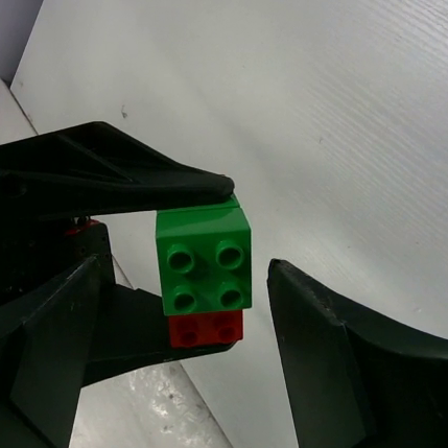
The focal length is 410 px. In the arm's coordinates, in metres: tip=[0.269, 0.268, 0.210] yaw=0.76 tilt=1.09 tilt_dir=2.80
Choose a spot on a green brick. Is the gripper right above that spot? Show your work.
Green brick: pixel (204, 258)
Where the gripper would land: (368, 247)
Gap right in the image: about 0.015 m, after correcting for the viewing angle (in raw pixels, the point is left of the landing spot)
Gap up in the image: about 0.004 m
Image right, in the arm's axes = (cos(yaw), sin(yaw)) = (cos(0.76), sin(0.76)) = (0.725, 0.689)
Image up, in the arm's axes = (-sin(yaw), cos(yaw)) = (-0.689, 0.725)
Move = gap right * image right + gap up * image up = 0.015 * (0.725, 0.689) + 0.004 * (-0.689, 0.725) = (0.008, 0.013) m
Target = tip + move = (0.269, 0.268) + (0.008, 0.013) = (0.277, 0.281) m
Length of the move = sqrt(0.008^2 + 0.013^2) = 0.015 m
Lined up (within 0.02 m)? 0.015 < 0.02, so yes
